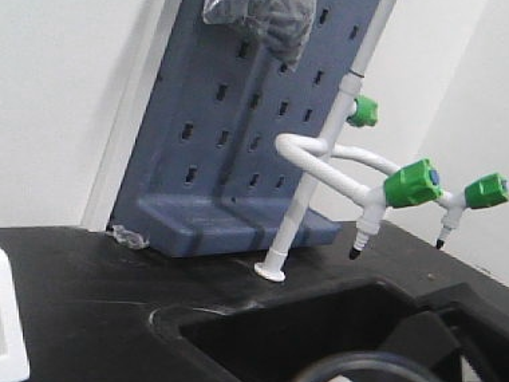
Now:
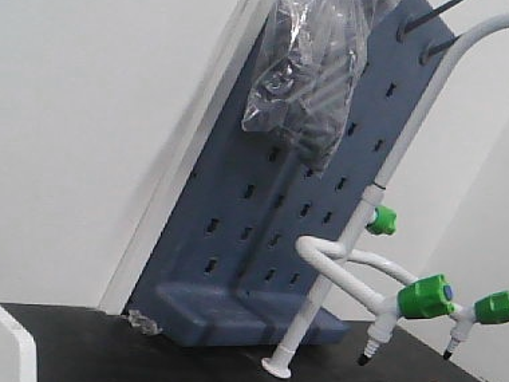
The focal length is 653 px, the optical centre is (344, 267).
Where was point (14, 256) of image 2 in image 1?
out of view
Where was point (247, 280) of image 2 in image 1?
[231, 187]
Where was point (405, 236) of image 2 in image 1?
[392, 132]
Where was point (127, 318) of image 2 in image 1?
[112, 234]
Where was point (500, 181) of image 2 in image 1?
[485, 63]
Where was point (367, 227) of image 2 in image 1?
[348, 119]
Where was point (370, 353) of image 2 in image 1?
[360, 246]
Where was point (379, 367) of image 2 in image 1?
[373, 264]
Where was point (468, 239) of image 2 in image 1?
[455, 127]
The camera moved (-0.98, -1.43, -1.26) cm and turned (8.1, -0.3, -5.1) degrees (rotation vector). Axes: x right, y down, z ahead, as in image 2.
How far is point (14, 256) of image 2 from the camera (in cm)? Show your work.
Same point in image 1: out of view, so can't triangulate
Depth: about 66.4 cm
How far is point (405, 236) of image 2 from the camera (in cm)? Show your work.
Same point in image 1: (392, 132)
Lens distortion: small
With the camera's turn undone = (392, 132) rotated by (-8.1, 0.3, 5.1) degrees = (402, 231)
Shift in y = 231 - 236 = -5 px, too small to triangulate
Depth: about 137.0 cm
